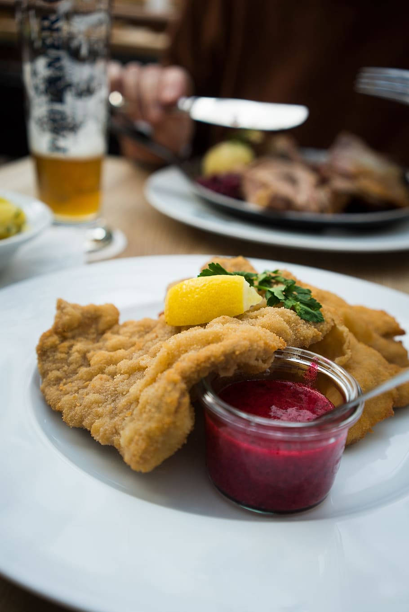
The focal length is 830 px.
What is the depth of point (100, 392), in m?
0.449
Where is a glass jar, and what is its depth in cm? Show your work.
Position in the image: (278, 445)
Edge pixels: (224, 495), (344, 370)
Size in pixels = sqrt((344 - 224)^2 + (495 - 370)^2) = 173 px
True size: about 8.6 cm
Distance = focal length * true size / size in pixels = 830 * 8.6 / 173 = 41.3 cm
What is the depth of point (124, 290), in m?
0.582
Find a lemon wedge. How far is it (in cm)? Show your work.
Position in the image: (207, 300)
Edge pixels: (165, 307), (255, 290)
Size in pixels = sqrt((255 - 165)^2 + (307 - 290)^2) = 92 px
True size: about 5.0 cm
Distance = focal length * true size / size in pixels = 830 * 5.0 / 92 = 45.1 cm
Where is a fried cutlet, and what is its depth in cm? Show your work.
Position in the image: (150, 371)
Edge pixels: (45, 393), (331, 324)
Size in pixels = sqrt((331 - 45)^2 + (393 - 324)^2) = 294 px
True size: about 15.6 cm
Distance = focal length * true size / size in pixels = 830 * 15.6 / 294 = 44.0 cm
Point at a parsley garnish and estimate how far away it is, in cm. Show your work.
Position in the image: (277, 291)
Edge pixels: (211, 263), (323, 317)
Size in pixels = sqrt((323 - 211)^2 + (317 - 263)^2) = 124 px
True size: about 7.2 cm
Distance = focal length * true size / size in pixels = 830 * 7.2 / 124 = 48.2 cm
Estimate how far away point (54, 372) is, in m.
0.464
